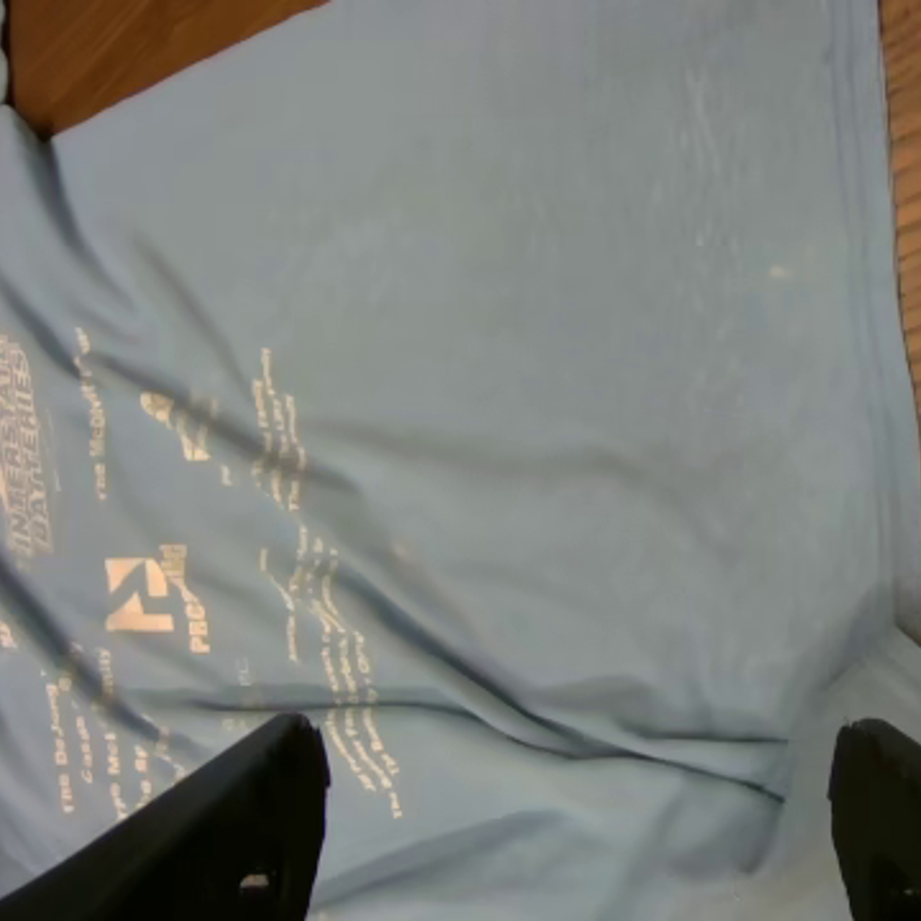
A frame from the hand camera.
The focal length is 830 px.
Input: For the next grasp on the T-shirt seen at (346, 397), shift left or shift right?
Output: From what I can see, left.
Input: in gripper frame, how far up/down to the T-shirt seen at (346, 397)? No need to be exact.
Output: You'd move 5 centimeters down.
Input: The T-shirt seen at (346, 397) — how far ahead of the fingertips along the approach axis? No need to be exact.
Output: The T-shirt seen at (346, 397): 26 centimeters.
